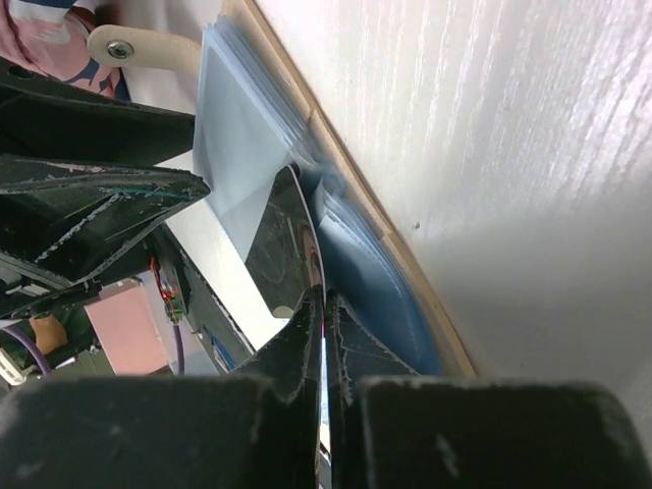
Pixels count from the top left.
Which one is less deep in the scene, pixel (216,415) or pixel (231,318)? Tell me briefly.
Answer:
Pixel (216,415), it seems.
Depth estimate for pixel (156,207), please. Tell me briefly.
Answer:
7.6 inches.
Give the depth of pixel (149,139) relative to the camera. Tell me briefly.
Answer:
Somewhere near 8.4 inches.
How far into the scene is pixel (257,248), counting from the camera? Answer in a sentence.
Answer:
That's 7.2 inches.
What is the depth value of pixel (508,252)? Answer in a sentence.
Answer:
It's roughly 3.5 inches from the lens.
In this photo, does pixel (610,71) lie less than 4 inches from the point the shot was taken from? Answer yes or no.
Answer:
Yes.
